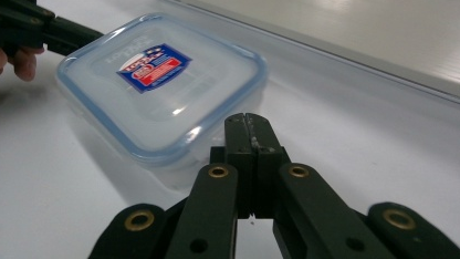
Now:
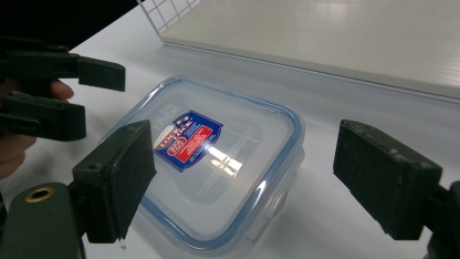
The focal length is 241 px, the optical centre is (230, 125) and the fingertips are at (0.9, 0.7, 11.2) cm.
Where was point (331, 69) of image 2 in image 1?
[329, 46]
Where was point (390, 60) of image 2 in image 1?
[390, 47]
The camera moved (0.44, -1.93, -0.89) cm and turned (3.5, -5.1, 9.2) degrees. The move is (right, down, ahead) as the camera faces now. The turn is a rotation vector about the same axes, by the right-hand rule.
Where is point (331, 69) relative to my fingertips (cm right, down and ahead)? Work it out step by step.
Same point in image 1: (329, 46)
Lens distortion: small
Corrected for the turn = (329, 46) rotated by (-3.5, 5.1, -9.2) degrees = (339, 43)
Disparity in y = 43 - 69 = -26 px
Pixels from centre = 43 - 125 = -82 px
Depth = (focal length * move down - pixels from centre * move ahead) / disparity = (241 * (-1.93) - (-82) * (-0.89)) / (-26) = (-465.13 - 72.98) / (-26) = -538.11 / (-26) = 20.7 cm
Right of the camera = (x - centre x) * depth / focal length = (331 - 230) * 20.7 / 241 = 8.7 cm
Down from the camera = (y - centre y) * depth / focal length = (69 - 125) * 20.7 / 241 = -4.8 cm
From the fingertips = (right, down, depth) - fingertips = (8.7, -4.8, 20.7) - (0.9, 0.7, 11.2) = (7.8, -5.5, 9.5) cm
Would the fingertips close on that exact spot? no
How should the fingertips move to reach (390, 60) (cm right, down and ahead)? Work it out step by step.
Same point in image 1: (390, 47)
Lens distortion: small
Corrected for the turn = (390, 47) rotated by (-3.5, 5.1, -9.2) degrees = (404, 31)
Disparity in y = 31 - 60 = -29 px
Pixels from centre = 31 - 125 = -94 px
Depth = (focal length * move down - pixels from centre * move ahead) / disparity = (241 * (-1.93) - (-94) * (-0.89)) / (-29) = (-465.13 - 83.66) / (-29) = -548.79 / (-29) = 18.9 cm
Right of the camera ~ 12.7 cm
Down from the camera ~ -5.2 cm
From the fingertips = (right, down, depth) - fingertips = (12.7, -5.2, 18.9) - (0.9, 0.7, 11.2) = (11.8, -5.9, 7.7) cm
Would the fingertips close on that exact spot? no
